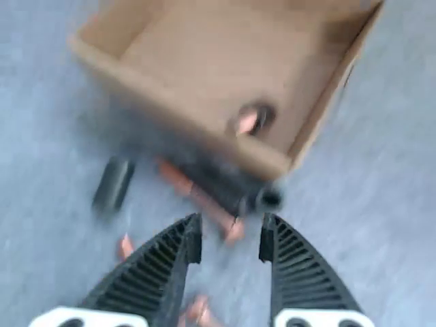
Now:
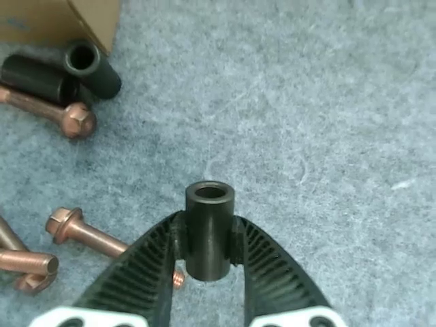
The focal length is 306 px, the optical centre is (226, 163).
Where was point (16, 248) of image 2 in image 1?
hidden
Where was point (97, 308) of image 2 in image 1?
on the gripper
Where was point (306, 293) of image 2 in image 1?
on the gripper
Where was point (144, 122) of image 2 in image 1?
hidden
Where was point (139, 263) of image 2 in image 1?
on the gripper
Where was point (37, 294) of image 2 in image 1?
out of view
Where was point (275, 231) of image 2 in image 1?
out of view
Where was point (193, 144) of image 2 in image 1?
hidden
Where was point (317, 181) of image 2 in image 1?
out of view
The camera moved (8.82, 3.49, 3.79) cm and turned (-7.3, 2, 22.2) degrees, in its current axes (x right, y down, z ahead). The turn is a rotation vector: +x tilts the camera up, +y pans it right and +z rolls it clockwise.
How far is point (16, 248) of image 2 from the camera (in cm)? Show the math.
Same point in image 1: hidden, so can't triangulate
Depth by eye ≈ 15.8 cm
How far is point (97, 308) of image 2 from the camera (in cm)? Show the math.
Same point in image 1: it moves with the camera, so can't triangulate
Depth by eye ≈ 7.6 cm
